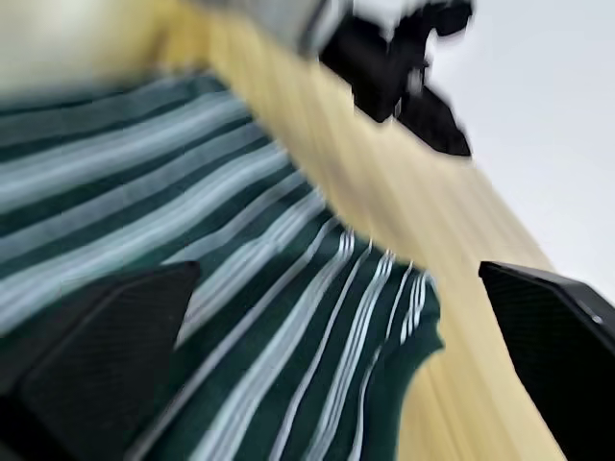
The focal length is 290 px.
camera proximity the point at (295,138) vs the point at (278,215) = point at (278,215)
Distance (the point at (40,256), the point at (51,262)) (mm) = 5
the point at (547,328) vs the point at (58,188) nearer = point at (547,328)
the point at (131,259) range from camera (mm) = 170
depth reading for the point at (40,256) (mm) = 145
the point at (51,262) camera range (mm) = 147
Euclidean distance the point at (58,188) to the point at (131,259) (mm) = 57
